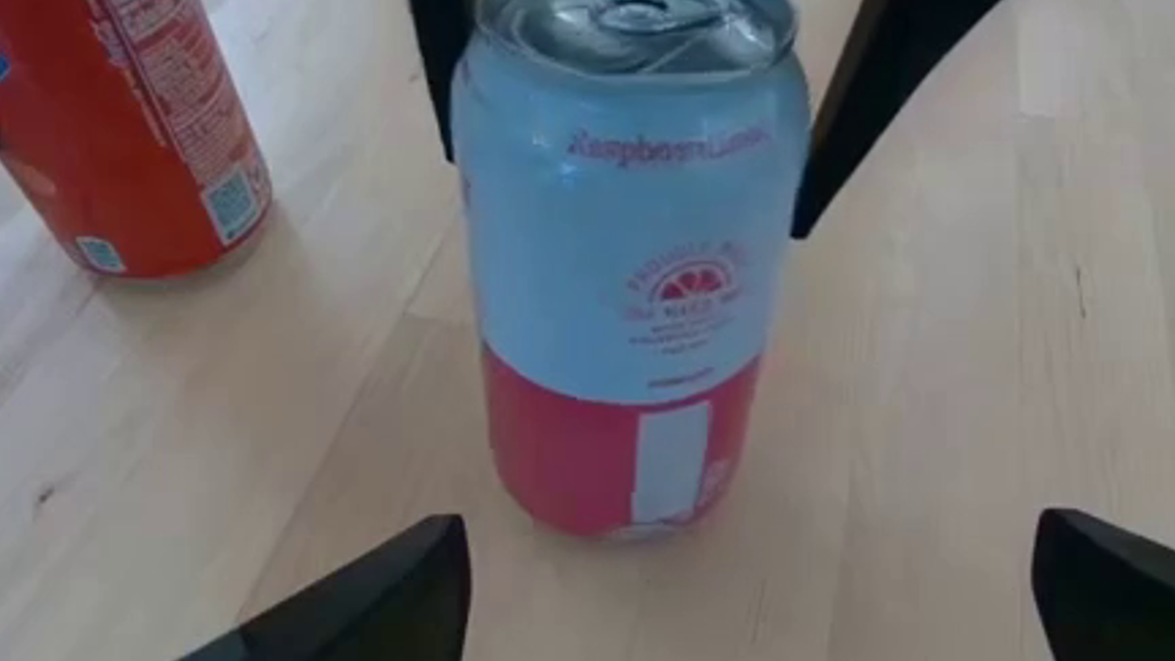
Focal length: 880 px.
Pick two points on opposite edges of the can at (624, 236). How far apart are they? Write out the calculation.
Actual size ≈ 5.7 cm
Edge pixels: (469, 236), (787, 236)
Size in the image = 787 - 469 = 318 px
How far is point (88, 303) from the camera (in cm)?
26.4
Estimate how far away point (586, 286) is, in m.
0.150
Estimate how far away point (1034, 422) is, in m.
0.252
